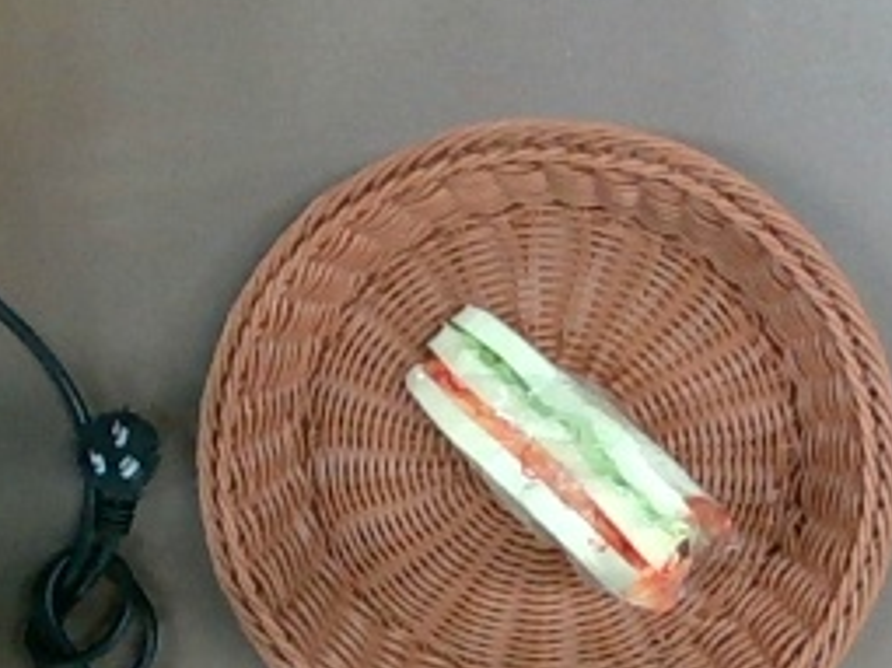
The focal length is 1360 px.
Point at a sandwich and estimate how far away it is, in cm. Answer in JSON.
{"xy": [564, 452], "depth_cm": 52.1}
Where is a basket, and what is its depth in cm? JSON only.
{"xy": [330, 519], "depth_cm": 61.5}
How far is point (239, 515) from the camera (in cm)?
58.0
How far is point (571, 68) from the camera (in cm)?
59.1
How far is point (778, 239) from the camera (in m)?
0.540
